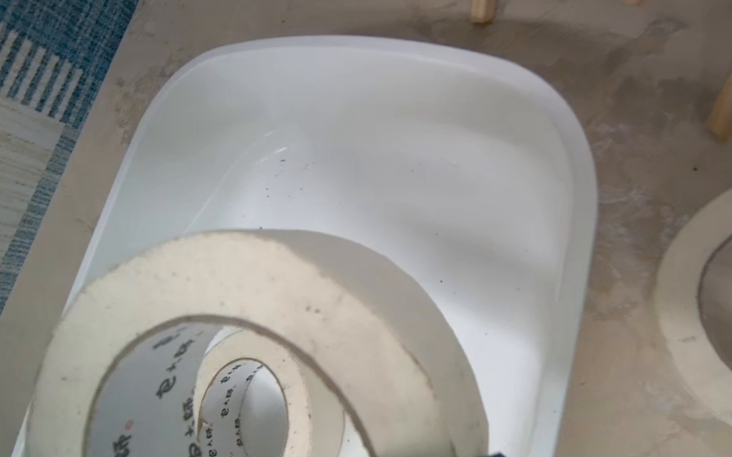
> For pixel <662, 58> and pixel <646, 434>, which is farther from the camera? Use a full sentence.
Between pixel <662, 58> and pixel <646, 434>, the object deeper in the scene is pixel <662, 58>.
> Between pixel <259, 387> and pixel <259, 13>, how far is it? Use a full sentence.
The direct distance between pixel <259, 13> and pixel <259, 387> works out to 14 inches.
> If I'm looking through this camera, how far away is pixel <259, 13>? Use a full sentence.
Pixel <259, 13> has a depth from the camera of 18 inches.
